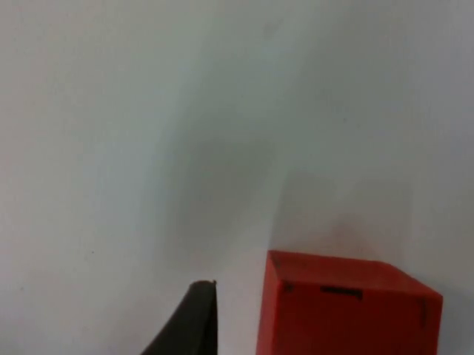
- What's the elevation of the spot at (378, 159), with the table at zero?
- It's 0.000 metres up.
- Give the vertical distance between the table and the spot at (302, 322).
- It's 0.050 metres up.
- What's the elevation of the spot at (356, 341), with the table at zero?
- It's 0.050 metres up.
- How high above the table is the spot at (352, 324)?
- It's 0.051 metres up.
